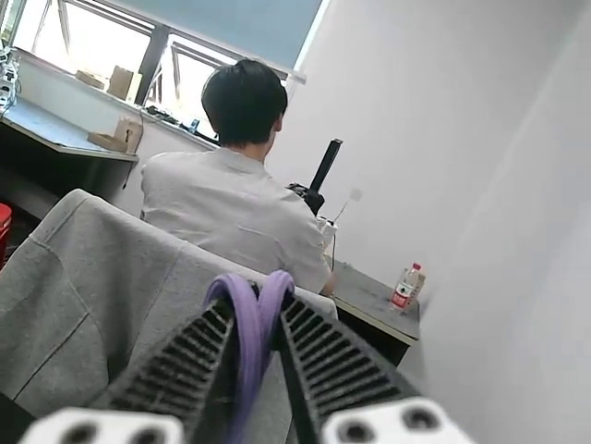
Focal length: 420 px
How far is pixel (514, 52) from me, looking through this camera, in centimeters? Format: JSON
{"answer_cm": 193.6}
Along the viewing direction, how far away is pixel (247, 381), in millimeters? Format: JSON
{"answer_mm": 105}
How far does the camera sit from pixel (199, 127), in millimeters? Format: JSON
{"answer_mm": 2559}
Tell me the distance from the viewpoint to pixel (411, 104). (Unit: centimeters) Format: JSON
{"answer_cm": 207.6}
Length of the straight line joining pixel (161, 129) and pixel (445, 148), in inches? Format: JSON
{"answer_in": 65.4}
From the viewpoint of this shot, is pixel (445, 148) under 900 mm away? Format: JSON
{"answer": false}
